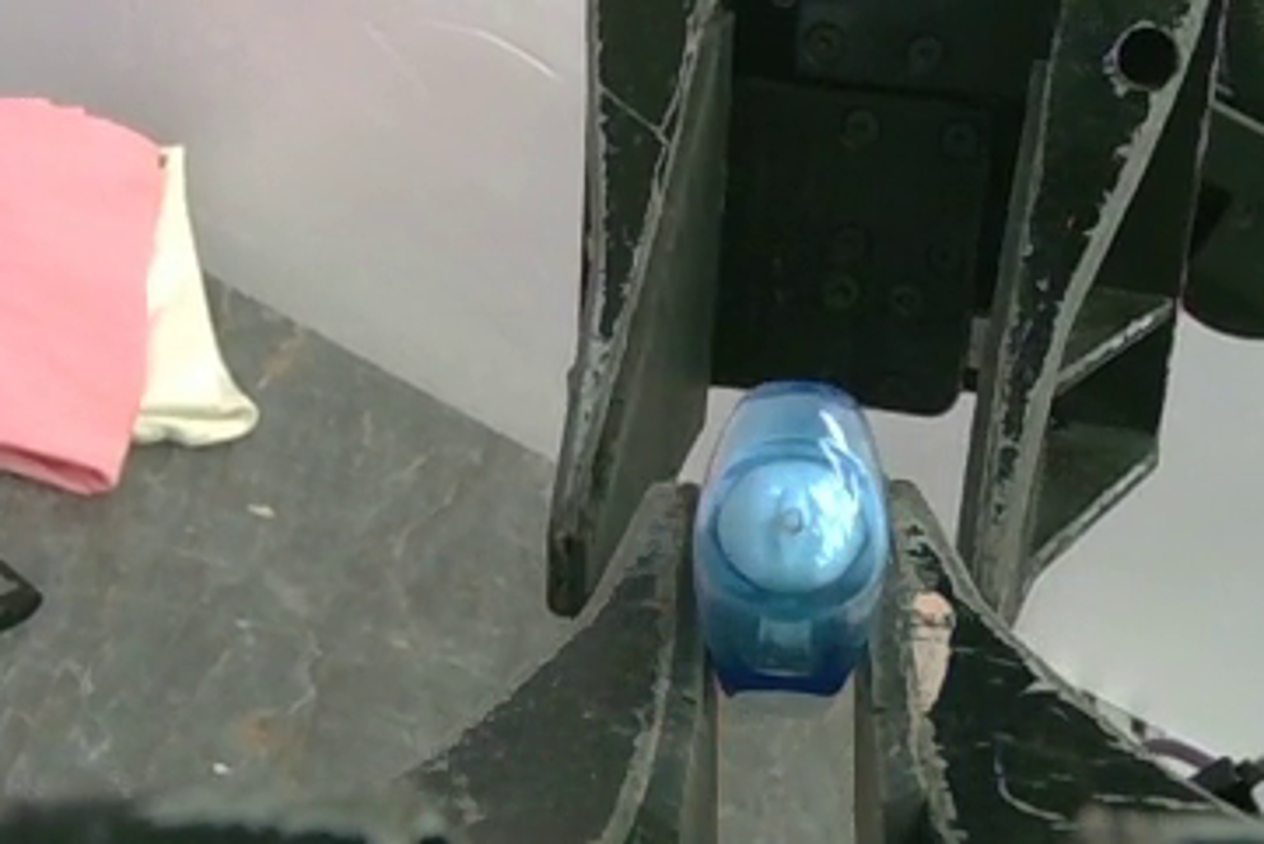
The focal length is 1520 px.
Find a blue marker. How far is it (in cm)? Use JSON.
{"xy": [796, 541], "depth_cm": 10.6}
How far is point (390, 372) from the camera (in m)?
0.75
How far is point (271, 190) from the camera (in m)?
0.78
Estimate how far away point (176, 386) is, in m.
0.62
